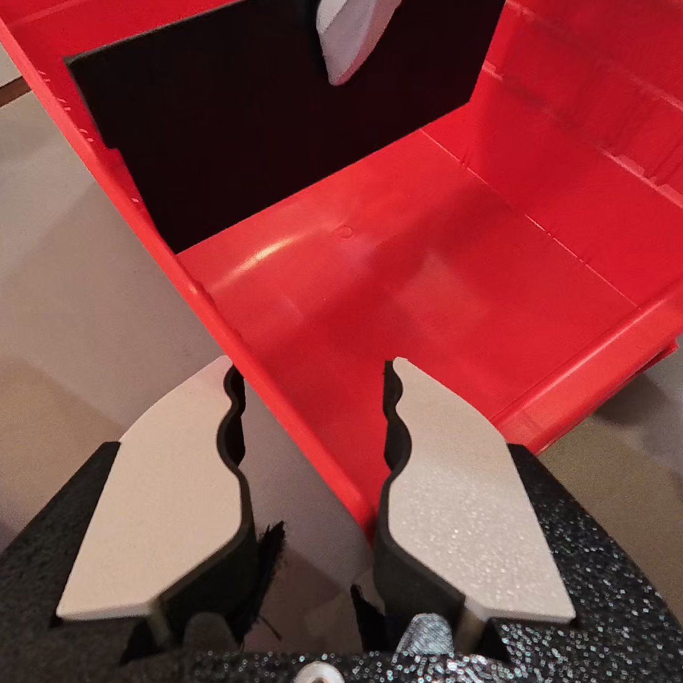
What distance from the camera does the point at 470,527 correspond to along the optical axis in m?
0.072

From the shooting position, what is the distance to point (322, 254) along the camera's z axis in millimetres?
248

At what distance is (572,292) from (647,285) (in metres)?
0.033

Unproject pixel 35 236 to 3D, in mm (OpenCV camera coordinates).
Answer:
(-180, -58, 248)

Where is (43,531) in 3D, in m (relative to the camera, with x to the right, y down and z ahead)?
(-0.050, 0.032, 0.065)

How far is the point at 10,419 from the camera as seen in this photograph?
190 mm

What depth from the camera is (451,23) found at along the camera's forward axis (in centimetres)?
19.9

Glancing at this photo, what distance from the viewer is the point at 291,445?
0.634ft

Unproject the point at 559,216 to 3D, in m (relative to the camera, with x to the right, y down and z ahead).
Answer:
(0.117, -0.064, 0.254)

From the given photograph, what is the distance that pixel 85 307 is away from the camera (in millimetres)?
225

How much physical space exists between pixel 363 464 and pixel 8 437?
16.5 centimetres

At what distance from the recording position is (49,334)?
0.706ft

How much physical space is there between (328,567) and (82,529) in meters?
0.124

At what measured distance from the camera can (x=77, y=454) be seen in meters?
0.184

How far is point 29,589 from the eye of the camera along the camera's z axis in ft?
0.184
